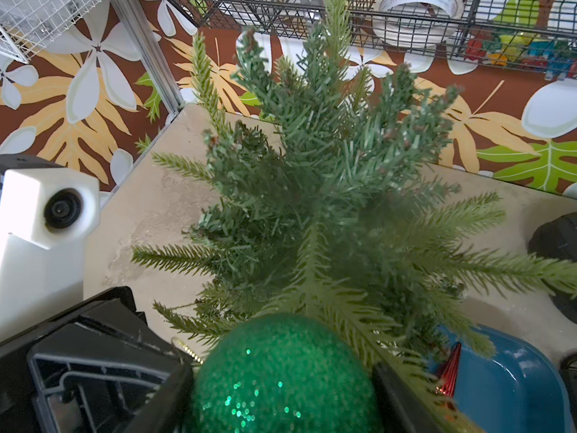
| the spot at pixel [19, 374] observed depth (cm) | 12.2 |
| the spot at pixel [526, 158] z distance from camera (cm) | 50.7 |
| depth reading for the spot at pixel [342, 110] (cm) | 16.9 |
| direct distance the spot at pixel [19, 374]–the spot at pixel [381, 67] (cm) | 54.4 |
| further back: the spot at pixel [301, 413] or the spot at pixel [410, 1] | spot at pixel [410, 1] |
